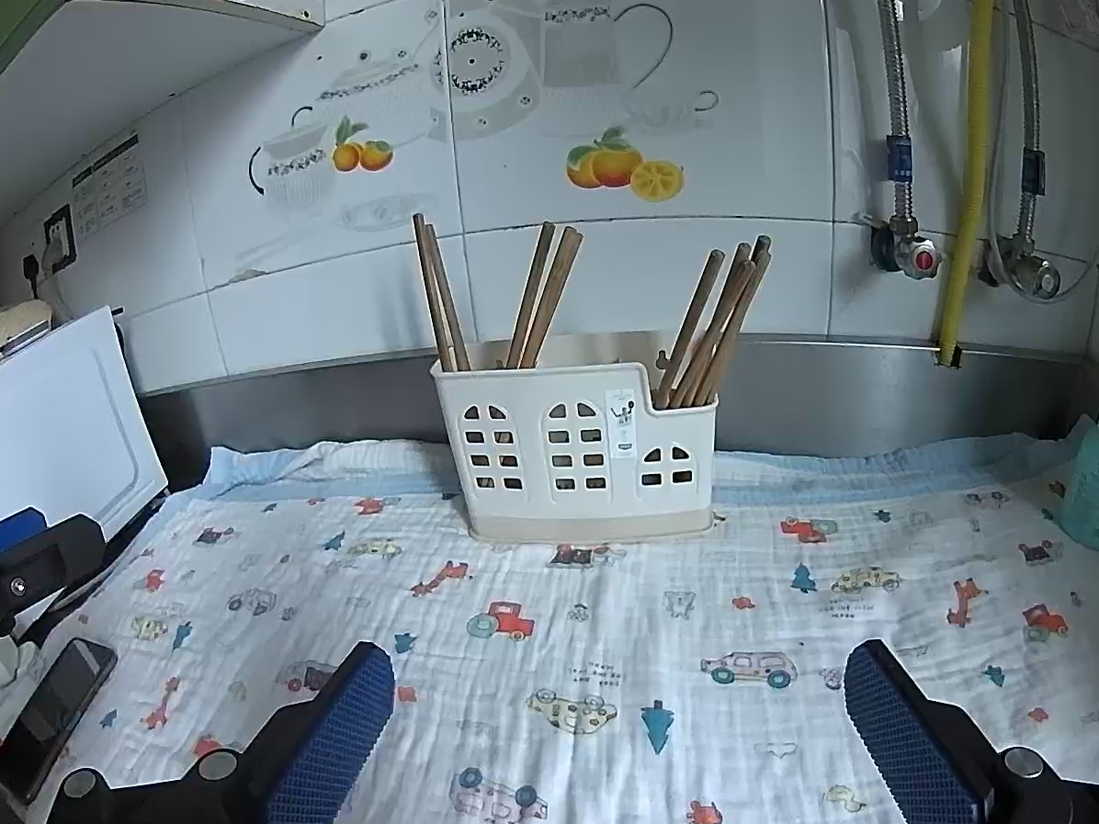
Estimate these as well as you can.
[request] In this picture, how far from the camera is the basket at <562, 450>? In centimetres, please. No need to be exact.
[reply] I'd estimate 39 centimetres.
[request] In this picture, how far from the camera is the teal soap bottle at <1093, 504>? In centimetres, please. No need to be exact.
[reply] I'd estimate 35 centimetres.
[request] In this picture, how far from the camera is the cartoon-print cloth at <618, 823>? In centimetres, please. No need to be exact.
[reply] I'd estimate 23 centimetres.
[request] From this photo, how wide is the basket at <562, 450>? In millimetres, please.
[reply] It measures about 186 millimetres.
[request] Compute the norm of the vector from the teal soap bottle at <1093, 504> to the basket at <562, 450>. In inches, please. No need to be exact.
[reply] approx 17 inches
